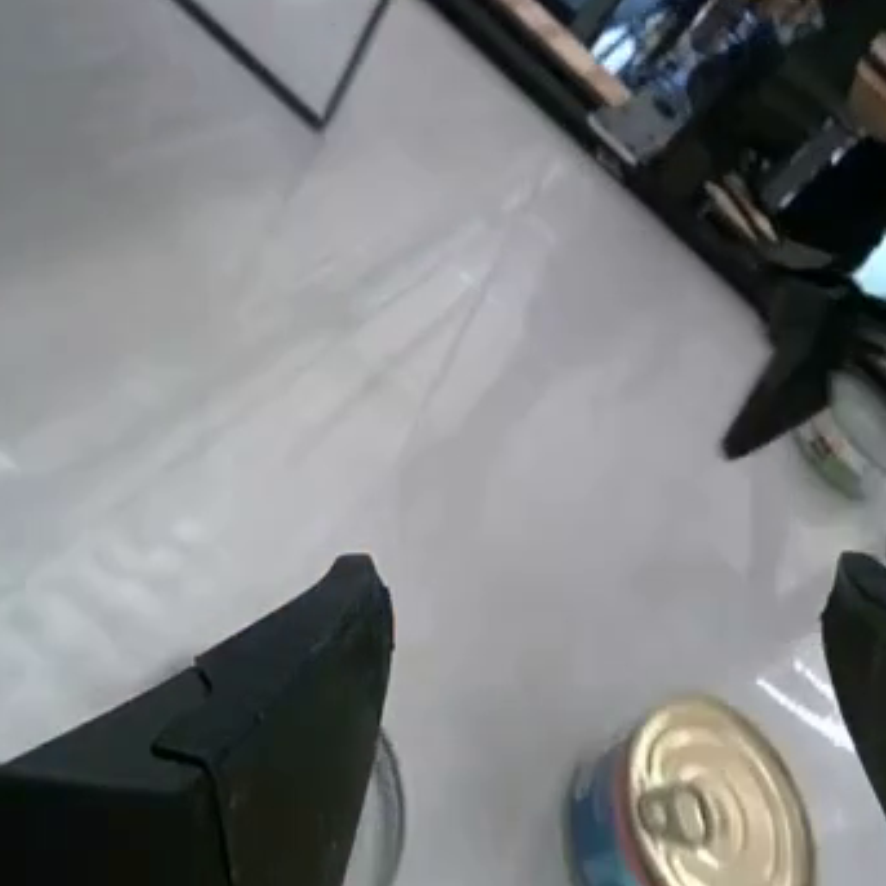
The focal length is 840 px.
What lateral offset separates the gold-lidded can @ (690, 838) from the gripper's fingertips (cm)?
4.5 cm right
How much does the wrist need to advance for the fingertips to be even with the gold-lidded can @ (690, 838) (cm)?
12.7 cm
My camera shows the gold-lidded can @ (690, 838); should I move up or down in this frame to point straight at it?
Down
